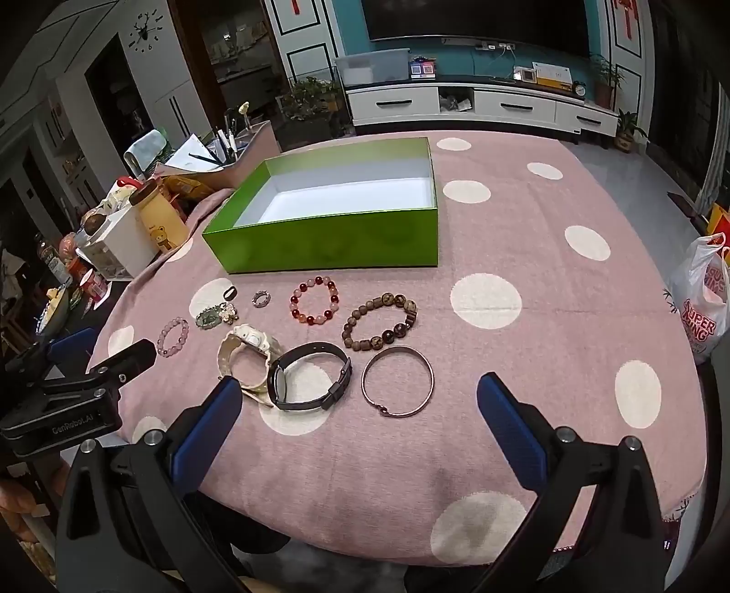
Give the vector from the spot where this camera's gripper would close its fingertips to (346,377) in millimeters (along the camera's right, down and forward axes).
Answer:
(-13, 29, 90)

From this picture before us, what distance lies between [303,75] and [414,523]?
8.016 feet

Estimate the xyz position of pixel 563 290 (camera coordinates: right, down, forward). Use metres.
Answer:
(0.212, -0.006, 0.240)

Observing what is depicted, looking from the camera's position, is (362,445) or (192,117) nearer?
(362,445)

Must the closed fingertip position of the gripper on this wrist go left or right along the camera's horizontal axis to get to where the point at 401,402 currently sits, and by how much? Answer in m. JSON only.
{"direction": "right", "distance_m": 0.031}

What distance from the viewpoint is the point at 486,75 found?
56.09 inches

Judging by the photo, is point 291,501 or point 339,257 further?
point 339,257

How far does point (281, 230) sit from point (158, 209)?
312 millimetres

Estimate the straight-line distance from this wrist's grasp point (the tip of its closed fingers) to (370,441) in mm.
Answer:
99

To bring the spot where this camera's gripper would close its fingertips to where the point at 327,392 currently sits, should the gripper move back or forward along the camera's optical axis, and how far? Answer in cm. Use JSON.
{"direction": "forward", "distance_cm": 7.8}

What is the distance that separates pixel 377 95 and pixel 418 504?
6.506ft

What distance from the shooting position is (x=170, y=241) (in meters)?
0.43

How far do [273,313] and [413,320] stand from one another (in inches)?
5.90

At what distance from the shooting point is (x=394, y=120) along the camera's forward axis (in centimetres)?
163.0

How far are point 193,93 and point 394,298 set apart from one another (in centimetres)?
289.8

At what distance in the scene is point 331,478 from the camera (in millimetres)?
180

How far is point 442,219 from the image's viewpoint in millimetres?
343

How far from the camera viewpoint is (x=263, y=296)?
316 mm

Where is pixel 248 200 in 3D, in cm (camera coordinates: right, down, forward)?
(-17.3, -14.7, 39.4)

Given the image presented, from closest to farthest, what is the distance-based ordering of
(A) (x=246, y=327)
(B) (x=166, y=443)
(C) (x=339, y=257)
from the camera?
1. (B) (x=166, y=443)
2. (A) (x=246, y=327)
3. (C) (x=339, y=257)

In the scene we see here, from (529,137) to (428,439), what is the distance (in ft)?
2.18

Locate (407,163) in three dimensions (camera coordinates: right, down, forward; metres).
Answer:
(0.073, -0.207, 0.399)

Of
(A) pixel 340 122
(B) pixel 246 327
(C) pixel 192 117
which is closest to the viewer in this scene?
(B) pixel 246 327

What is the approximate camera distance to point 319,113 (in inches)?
67.24

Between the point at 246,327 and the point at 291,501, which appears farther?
the point at 246,327

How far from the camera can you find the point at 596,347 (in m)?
0.19

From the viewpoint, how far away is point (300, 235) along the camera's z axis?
0.929ft
